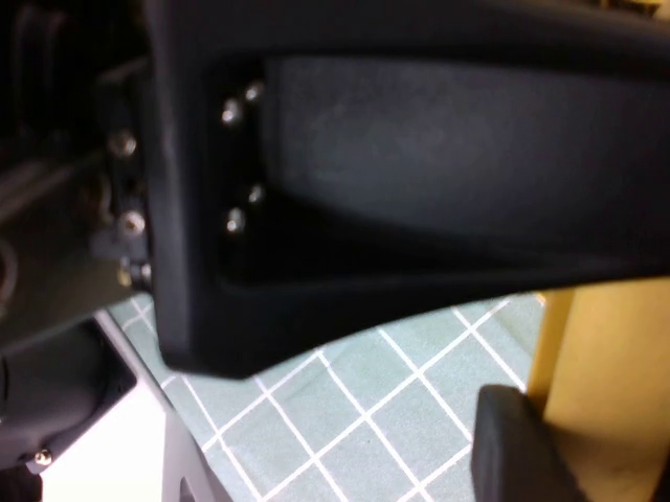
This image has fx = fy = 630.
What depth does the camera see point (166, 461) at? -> 39.2cm.
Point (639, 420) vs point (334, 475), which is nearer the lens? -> Point (639, 420).
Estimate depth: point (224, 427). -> 39.0cm.
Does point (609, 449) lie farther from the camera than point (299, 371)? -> Nope.
